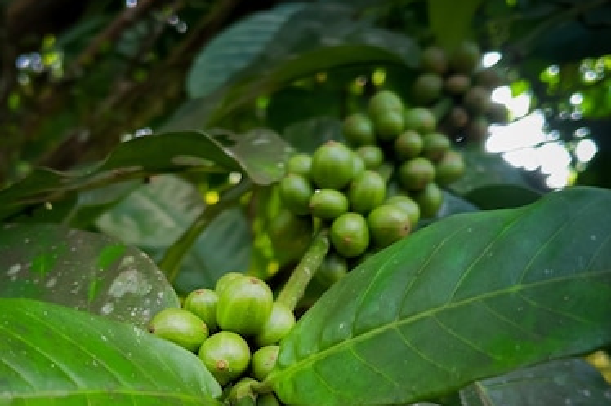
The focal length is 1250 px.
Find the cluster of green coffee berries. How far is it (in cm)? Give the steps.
Position in the image: (365, 185)
Edges: (276, 253), (437, 127)
Size in the image = sqrt((437 - 276)^2 + (253 - 127)^2) = 204 px
Real size: about 6.2 cm
Distance from the camera = focal length * real size / size in the image = 1250 * 6.2 / 204 = 38.0 cm
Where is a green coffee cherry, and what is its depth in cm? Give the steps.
Position in the image: (244, 305)
Edges: (222, 330), (265, 282)
Size in the image = sqrt((265 - 222)^2 + (330 - 282)^2) = 64 px
Real size: about 1.5 cm
Distance from the camera = focal length * real size / size in the image = 1250 * 1.5 / 64 = 29.3 cm
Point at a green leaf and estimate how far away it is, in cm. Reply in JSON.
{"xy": [28, 273], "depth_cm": 33.7}
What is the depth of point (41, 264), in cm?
33.7
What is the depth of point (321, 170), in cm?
36.6
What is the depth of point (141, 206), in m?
0.49
